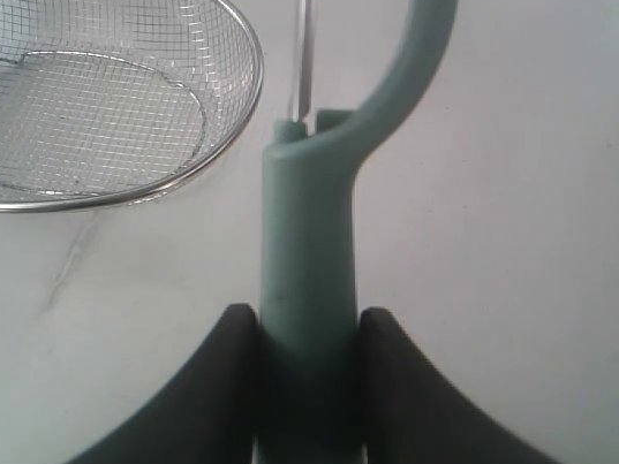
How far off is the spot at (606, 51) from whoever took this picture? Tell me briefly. The spot at (606, 51) sits about 43.8 cm away.
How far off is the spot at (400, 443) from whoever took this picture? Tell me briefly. The spot at (400, 443) sits about 7.5 cm away.
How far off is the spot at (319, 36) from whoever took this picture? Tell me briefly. The spot at (319, 36) sits about 45.1 cm away.
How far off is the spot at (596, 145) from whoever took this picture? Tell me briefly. The spot at (596, 145) sits about 39.9 cm away.
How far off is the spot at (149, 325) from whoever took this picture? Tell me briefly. The spot at (149, 325) sits about 34.7 cm away.
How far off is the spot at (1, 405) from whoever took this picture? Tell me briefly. The spot at (1, 405) sits about 32.8 cm away.
